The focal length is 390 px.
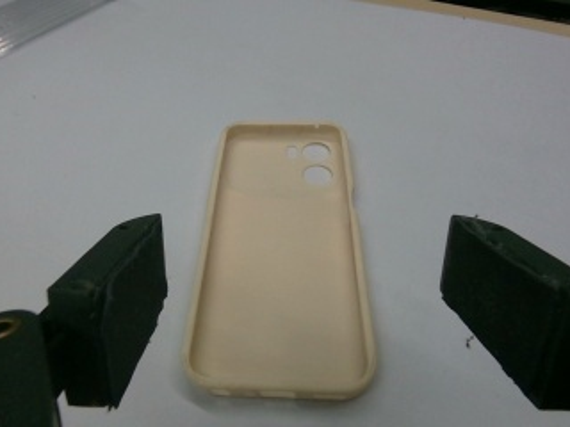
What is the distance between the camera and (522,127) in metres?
0.273

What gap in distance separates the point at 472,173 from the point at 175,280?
0.617ft

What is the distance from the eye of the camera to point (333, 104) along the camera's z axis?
29.0 cm

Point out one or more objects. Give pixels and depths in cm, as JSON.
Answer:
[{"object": "case", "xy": [285, 267], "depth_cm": 19.7}]

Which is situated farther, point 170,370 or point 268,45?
point 268,45

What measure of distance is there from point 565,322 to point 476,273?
20mm

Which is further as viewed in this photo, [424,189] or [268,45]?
[268,45]

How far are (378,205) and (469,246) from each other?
0.141 meters

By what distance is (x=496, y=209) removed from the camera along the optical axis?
0.736 ft

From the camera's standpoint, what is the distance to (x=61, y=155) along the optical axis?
0.822 feet

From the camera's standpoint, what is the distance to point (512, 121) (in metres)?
0.277

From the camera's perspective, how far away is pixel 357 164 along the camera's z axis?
0.813ft

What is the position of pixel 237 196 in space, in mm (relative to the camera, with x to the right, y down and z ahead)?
(-28, -10, 228)

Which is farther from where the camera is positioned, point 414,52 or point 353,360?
point 414,52

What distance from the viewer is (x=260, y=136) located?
26.3 centimetres

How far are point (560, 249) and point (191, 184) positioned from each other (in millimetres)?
207

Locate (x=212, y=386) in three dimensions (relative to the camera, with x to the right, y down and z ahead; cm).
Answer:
(-2.9, 7.1, 15.6)

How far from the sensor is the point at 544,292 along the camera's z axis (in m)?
0.068
